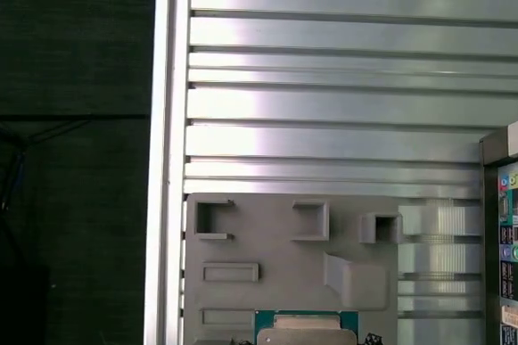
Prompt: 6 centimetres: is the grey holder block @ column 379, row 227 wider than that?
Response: No

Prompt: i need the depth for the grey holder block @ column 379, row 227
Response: About 36 centimetres from the camera.

